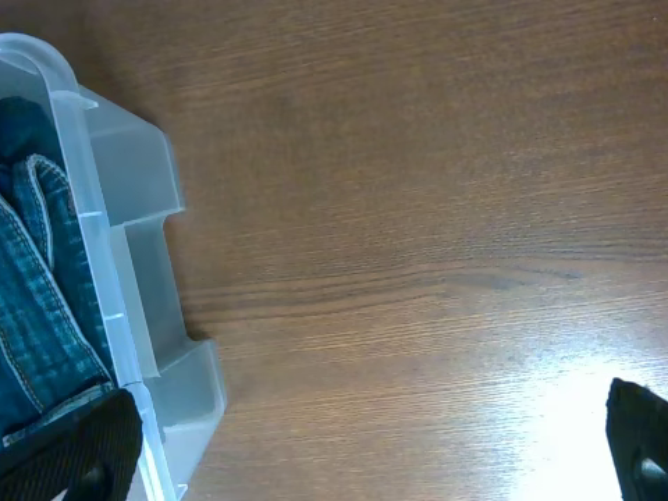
**Question:** how far is it the surface at (462,59) to the surface at (46,341)
In mm, please. Format: JSON
**Answer:** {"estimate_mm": 318}

**Question:** How far apart, point to point, are the surface at (615,170) and the surface at (394,34), in mm? Format: JSON
**Answer:** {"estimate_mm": 188}

**Question:** Depth to the surface at (615,170), please. In mm, please. Format: JSON
**Answer:** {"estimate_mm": 316}

**Question:** How far back from the lens is the surface at (402,313), in mm? Format: JSON
**Answer:** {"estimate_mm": 344}

**Question:** What's the 3D distance the surface at (402,313) to the surface at (550,153), in mm? Format: JSON
**Answer:** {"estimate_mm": 160}

**Question:** If I'm looking through this camera, how far away is the surface at (394,34), in mm? Format: JSON
**Answer:** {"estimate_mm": 323}

